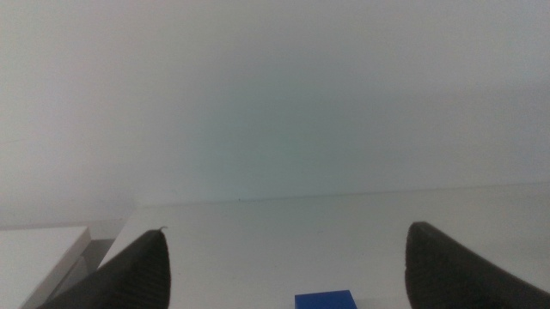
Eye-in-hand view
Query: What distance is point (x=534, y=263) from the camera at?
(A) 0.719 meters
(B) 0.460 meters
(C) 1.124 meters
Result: (B)
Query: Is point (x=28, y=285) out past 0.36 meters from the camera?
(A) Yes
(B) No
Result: (A)
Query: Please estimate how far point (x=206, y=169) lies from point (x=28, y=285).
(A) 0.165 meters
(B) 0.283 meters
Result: (B)
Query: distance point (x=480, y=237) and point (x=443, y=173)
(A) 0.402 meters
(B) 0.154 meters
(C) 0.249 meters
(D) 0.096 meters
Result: (B)
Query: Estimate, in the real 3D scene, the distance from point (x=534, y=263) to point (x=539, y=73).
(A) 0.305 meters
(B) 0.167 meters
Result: (A)
